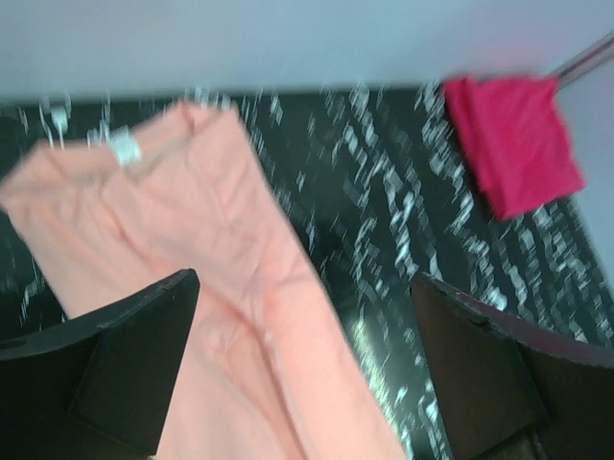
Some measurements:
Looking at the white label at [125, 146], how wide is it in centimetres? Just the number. 2.4
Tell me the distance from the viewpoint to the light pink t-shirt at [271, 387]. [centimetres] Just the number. 38.8
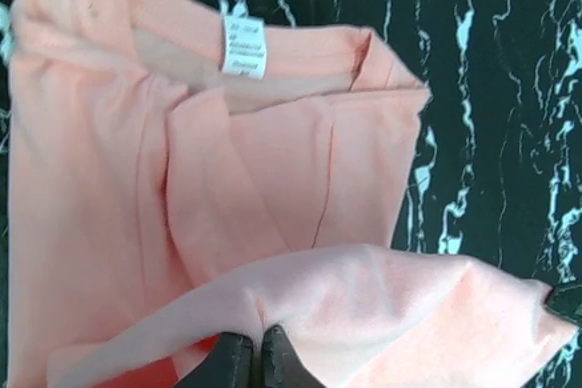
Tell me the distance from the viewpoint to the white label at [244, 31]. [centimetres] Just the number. 30.1
